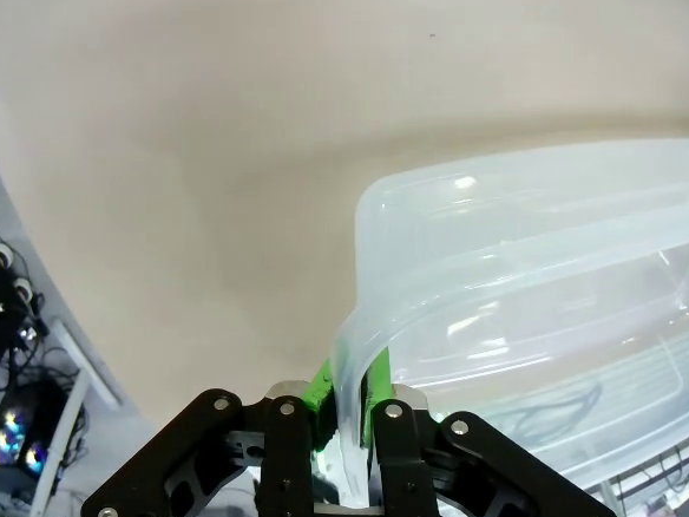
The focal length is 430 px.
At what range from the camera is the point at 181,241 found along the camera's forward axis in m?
0.207

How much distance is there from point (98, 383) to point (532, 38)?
1.430 metres

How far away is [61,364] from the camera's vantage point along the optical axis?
1.132 m

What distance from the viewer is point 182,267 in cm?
21.4

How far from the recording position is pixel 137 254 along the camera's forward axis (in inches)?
8.01

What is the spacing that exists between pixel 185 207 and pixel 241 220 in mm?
29

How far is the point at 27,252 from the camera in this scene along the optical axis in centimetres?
91.2

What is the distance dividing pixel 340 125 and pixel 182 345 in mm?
155

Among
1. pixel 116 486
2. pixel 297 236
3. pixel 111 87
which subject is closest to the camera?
pixel 116 486

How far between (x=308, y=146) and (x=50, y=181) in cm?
12.9

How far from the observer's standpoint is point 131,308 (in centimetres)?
21.8

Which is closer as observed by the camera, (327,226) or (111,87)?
(111,87)

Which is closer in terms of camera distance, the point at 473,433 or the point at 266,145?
the point at 473,433

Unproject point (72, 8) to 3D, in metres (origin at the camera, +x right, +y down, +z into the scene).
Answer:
(-0.115, -0.108, 0.135)

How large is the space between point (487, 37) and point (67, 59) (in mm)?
197

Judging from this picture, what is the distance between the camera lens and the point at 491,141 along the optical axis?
0.219 metres

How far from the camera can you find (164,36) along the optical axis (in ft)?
0.505

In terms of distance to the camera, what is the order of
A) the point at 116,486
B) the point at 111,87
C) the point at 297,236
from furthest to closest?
1. the point at 297,236
2. the point at 111,87
3. the point at 116,486

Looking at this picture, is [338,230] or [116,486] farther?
[338,230]

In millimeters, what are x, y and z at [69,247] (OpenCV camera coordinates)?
(-142, -6, 189)

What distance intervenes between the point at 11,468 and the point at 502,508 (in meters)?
1.521

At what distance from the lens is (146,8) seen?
0.145 meters

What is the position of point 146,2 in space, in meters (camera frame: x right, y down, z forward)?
(-0.082, -0.108, 0.144)
